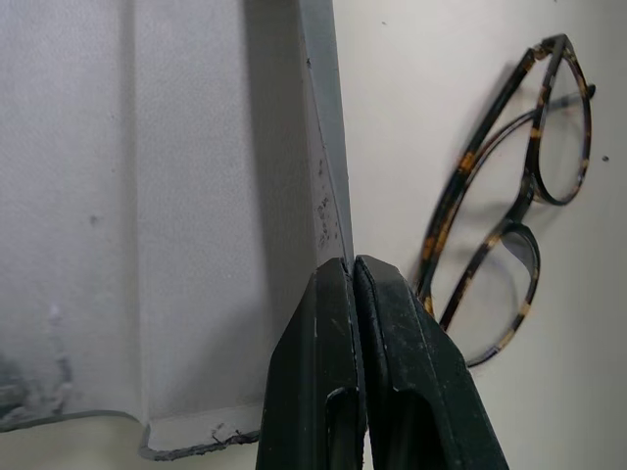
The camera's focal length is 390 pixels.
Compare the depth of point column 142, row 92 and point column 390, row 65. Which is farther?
It would be point column 390, row 65.

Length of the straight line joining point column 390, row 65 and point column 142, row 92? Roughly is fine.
Roughly 86 millimetres in a straight line.

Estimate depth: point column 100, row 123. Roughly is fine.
Point column 100, row 123 sits about 116 millimetres away.

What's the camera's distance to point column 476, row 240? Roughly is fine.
Depth: 141 millimetres.

